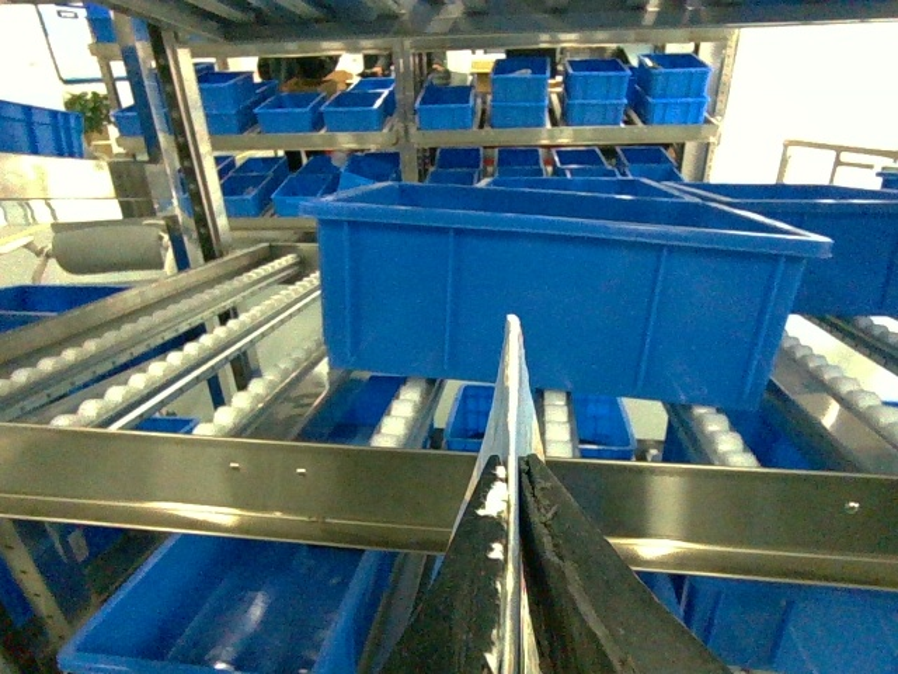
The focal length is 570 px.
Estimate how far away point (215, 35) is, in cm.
107.8
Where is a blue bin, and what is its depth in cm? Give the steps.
Pixel: (660, 274)
Edges: (321, 265), (789, 311)
Apparent size = sqrt((789 - 321)^2 + (311 - 265)^2) = 470 px
Real size: about 44.5 cm
Depth = focal length * real size / apparent size = 570 * 44.5 / 470 = 54.0 cm
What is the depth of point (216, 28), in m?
1.082
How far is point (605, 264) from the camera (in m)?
0.533
